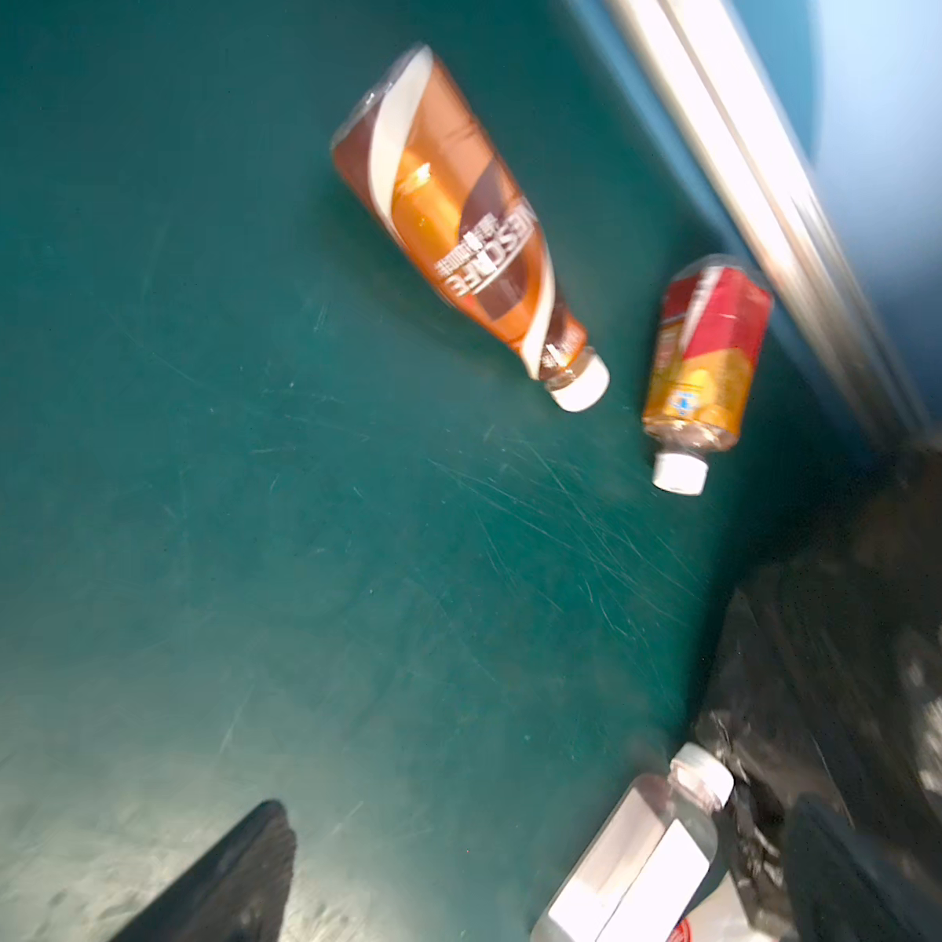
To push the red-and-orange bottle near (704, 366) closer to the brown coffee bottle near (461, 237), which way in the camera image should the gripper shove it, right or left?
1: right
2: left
2
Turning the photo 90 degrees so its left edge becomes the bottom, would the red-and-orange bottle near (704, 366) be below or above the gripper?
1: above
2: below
1
